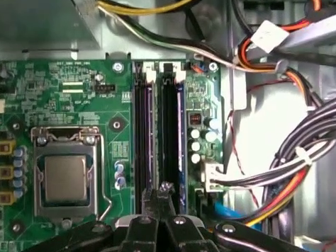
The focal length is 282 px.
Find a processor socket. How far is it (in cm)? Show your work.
Position in the image: (65, 176)
Edges: (65, 155), (65, 203)
Span in pixels = 203 - 155 = 48 px
True span: about 3.6 cm
Distance from the camera = focal length * true span / span in pixels = 282 * 3.6 / 48 = 21.2 cm
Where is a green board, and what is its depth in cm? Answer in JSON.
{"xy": [90, 109], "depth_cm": 21.2}
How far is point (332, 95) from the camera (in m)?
0.173
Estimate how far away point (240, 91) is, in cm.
22.3
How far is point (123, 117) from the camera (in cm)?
21.3
